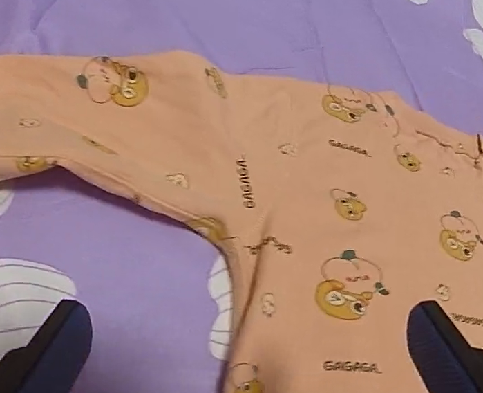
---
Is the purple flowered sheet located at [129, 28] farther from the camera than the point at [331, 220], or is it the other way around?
purple flowered sheet located at [129, 28]
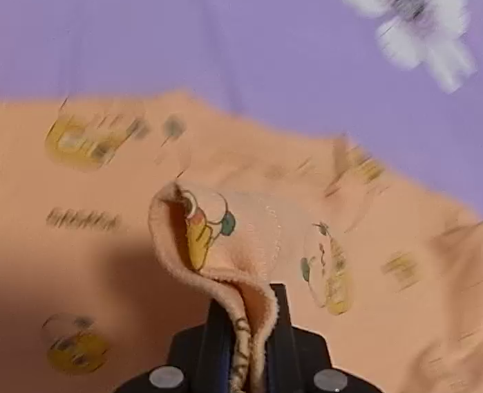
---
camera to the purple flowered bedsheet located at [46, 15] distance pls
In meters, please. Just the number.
0.217
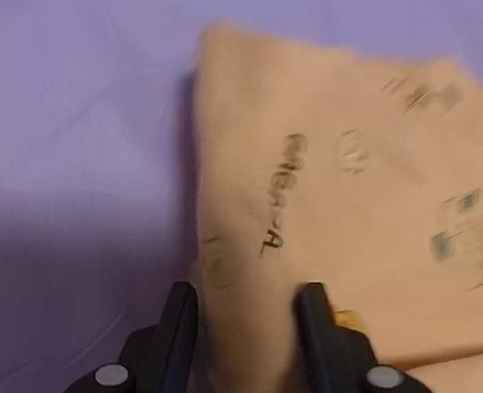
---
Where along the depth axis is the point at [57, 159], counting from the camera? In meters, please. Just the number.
0.132
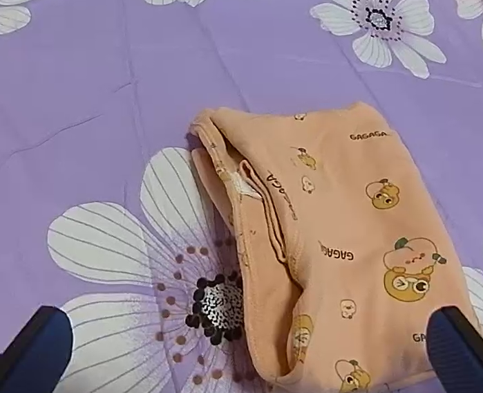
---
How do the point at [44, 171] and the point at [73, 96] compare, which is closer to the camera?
point at [44, 171]
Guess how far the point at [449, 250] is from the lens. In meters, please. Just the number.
0.273
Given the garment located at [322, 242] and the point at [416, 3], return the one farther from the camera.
point at [416, 3]
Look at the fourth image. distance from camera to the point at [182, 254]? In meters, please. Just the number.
0.270
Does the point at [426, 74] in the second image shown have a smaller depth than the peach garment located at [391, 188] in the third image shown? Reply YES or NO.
NO
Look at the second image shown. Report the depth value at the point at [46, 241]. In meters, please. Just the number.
0.161
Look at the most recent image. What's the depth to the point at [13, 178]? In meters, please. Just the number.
0.271
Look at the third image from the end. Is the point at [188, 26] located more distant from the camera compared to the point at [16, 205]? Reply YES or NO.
YES
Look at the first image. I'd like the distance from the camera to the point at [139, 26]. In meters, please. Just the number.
0.315
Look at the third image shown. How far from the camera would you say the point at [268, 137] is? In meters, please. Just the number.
0.139
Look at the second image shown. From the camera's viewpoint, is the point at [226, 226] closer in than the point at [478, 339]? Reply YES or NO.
YES
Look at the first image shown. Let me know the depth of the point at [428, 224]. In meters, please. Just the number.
0.284
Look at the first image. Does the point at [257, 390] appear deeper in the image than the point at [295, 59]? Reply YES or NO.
NO
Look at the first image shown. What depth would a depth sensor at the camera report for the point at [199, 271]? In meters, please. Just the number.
0.220
